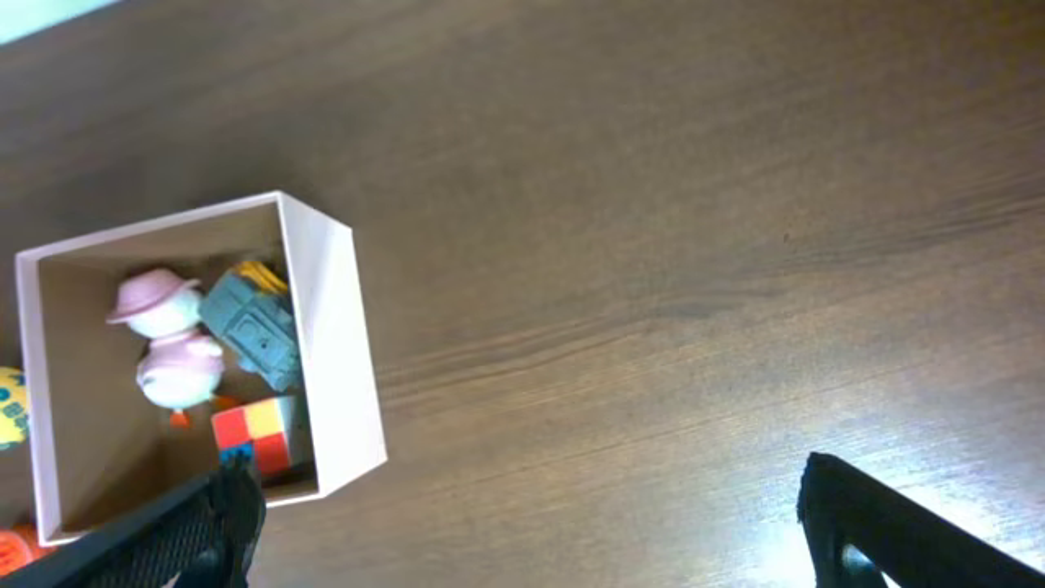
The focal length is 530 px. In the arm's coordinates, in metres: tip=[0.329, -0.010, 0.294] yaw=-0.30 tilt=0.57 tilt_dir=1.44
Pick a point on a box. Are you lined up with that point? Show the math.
Box: pixel (115, 458)
Going straight down, the gripper lands at: (562, 391)
Error right in the image: about -0.322 m
Error up in the image: about -0.049 m
Image right, in the arm's axes = (cos(yaw), sin(yaw)) = (cos(-0.30), sin(-0.30)) = (0.955, -0.296)
Image up, in the arm's axes = (-sin(yaw), cos(yaw)) = (0.296, 0.955)
Move = error right * image right + error up * image up = -0.322 * (0.955, -0.296) + (-0.049) * (0.296, 0.955) = (-0.322, 0.049) m
New position = tip + move = (0.329, -0.010) + (-0.322, 0.049) = (0.007, 0.039) m
Distance to move = sqrt((-0.322)^2 + 0.049^2) = 0.326 m
Lined up (within 0.02 m)? 0.326 >= 0.02, so no
